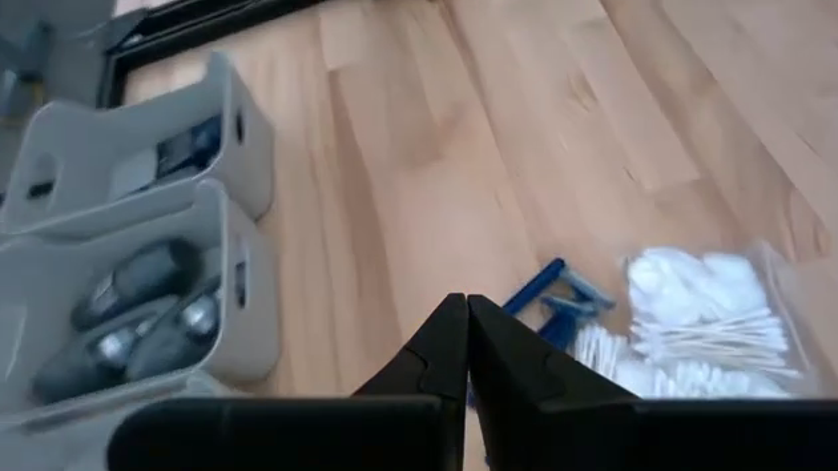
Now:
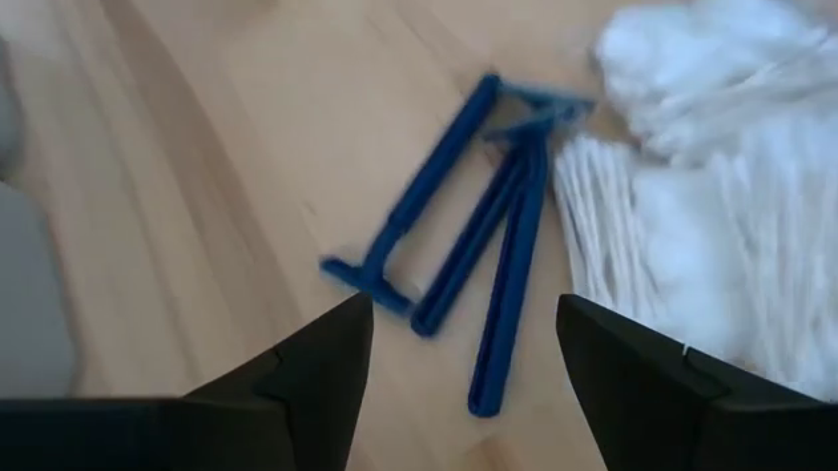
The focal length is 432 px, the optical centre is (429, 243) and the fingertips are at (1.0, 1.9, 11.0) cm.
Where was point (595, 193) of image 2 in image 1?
[593, 363]
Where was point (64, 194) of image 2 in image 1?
[289, 244]
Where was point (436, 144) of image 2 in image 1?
[515, 293]
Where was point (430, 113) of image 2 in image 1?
[512, 266]
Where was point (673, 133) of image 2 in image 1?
[652, 345]
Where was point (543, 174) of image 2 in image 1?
[570, 336]
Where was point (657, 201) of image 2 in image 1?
[627, 380]
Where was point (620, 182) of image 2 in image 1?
[610, 362]
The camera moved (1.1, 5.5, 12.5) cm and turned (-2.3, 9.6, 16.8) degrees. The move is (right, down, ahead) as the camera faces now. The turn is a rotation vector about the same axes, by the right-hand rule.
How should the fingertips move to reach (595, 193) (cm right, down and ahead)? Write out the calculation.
In image 1: (593, 363)
Lens distortion: small
With the camera's turn undone = (593, 363) rotated by (2.3, -9.6, -16.8) degrees = (537, 300)
Disparity in y = 300 - 193 = 107 px
Pixels from centre = 300 - 243 = 57 px
Depth = (focal length · move down - pixels from centre · move ahead) / disparity = (432 · 5.5 - 57 · 12.5) / 107 = (2376 - 712.5) / 107 = 1663.5 / 107 = 15.5 cm
Right of the camera = (x - centre x) · depth / focal length = (595 - 429) · 15.5 / 432 = 6.0 cm
Down from the camera = (y - centre y) · depth / focal length = (193 - 243) · 15.5 / 432 = -1.8 cm
From the fingertips = (right, down, depth) - fingertips = (6.0, -1.8, 15.5) - (1.0, 1.9, 11.0) = (5.0, -3.7, 4.5) cm
Between the fingers? no
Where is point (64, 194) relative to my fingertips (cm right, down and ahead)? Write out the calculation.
In image 1: (289, 244)
Lens distortion: small
With the camera's turn undone = (289, 244) rotated by (2.3, -9.6, -16.8) degrees = (209, 281)
Disparity in x = 209 - 64 = 145 px
Pixels from centre = 209 - 429 = -220 px
Depth = (focal length · move right - pixels from centre · move ahead) / disparity = (432 · 1.1 - (-220) · 12.5) / 145 = (475.2 - (-2750)) / 145 = 3225.2 / 145 = 22.2 cm
Right of the camera ≈ -19.0 cm
Down from the camera ≈ -2.5 cm
From the fingertips = (right, down, depth) - fingertips = (-19.0, -2.5, 22.2) - (1.0, 1.9, 11.0) = (-20.0, -4.4, 11.2) cm
Between the fingers? no
